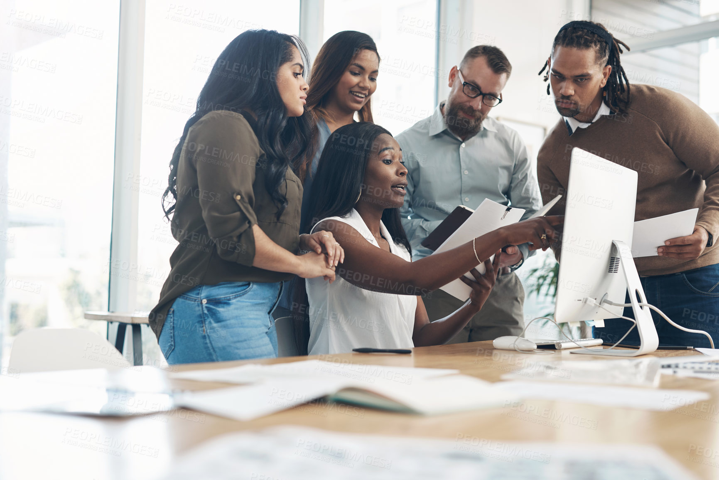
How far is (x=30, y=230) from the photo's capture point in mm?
2752

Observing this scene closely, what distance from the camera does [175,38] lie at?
10.5 feet

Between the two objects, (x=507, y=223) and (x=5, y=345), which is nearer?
(x=507, y=223)

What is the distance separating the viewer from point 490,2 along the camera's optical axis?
14.1ft

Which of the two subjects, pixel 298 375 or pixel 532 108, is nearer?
pixel 298 375

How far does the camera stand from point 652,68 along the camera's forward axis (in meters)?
4.61

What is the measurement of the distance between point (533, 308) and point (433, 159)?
2.27 m

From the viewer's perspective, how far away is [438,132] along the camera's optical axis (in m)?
2.54

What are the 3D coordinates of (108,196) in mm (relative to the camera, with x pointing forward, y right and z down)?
(3043, -1331, -231)

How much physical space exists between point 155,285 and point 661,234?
2520 millimetres

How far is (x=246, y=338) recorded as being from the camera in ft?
4.43

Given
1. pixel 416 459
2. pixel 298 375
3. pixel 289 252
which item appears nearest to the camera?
pixel 416 459

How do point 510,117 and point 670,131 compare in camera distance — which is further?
point 510,117

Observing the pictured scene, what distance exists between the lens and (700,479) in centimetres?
45

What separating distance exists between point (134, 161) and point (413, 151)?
1522mm

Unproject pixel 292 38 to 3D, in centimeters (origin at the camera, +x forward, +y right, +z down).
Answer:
(166, -19, -58)

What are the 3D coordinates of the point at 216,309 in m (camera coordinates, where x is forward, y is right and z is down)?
(1.33, -0.33, 0.16)

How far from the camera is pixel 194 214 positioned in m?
1.43

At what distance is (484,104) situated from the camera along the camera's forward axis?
2.47 m

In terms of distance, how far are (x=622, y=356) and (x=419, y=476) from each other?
3.61 ft

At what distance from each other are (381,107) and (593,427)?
368 centimetres

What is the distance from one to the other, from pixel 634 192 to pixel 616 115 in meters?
0.50

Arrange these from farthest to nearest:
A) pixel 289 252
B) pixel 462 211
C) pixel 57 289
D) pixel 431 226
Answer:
pixel 57 289
pixel 431 226
pixel 462 211
pixel 289 252
